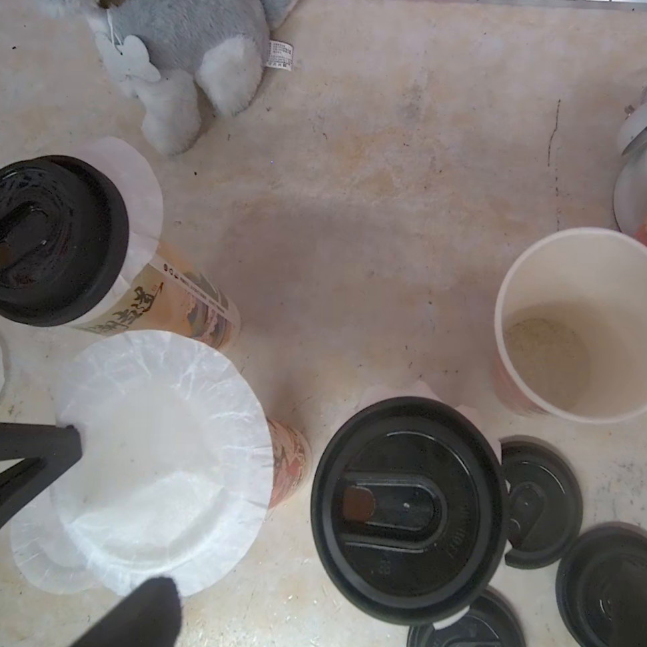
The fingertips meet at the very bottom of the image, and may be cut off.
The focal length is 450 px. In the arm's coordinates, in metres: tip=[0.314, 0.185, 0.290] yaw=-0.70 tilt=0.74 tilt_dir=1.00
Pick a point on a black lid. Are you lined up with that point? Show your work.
Black lid: pixel (409, 485)
Going straight down, the gripper lands at: (418, 555)
Error right in the picture ≈ -0.003 m
Error up in the picture ≈ 0.026 m
Picture right, in the arm's axes = (cos(yaw), sin(yaw)) = (cos(-0.70), sin(-0.70)) = (0.765, -0.644)
Picture up, in the arm's axes = (-sin(yaw), cos(yaw)) = (0.644, 0.765)
Move = error right * picture right + error up * picture up = -0.003 * (0.765, -0.644) + 0.026 * (0.644, 0.765) = (0.014, 0.022) m
Target = tip + move = (0.314, 0.185) + (0.014, 0.022) = (0.328, 0.207) m
Distance to move = sqrt(0.014^2 + 0.022^2) = 0.026 m
Lined up (within 0.02 m)? 0.026 >= 0.02, so no
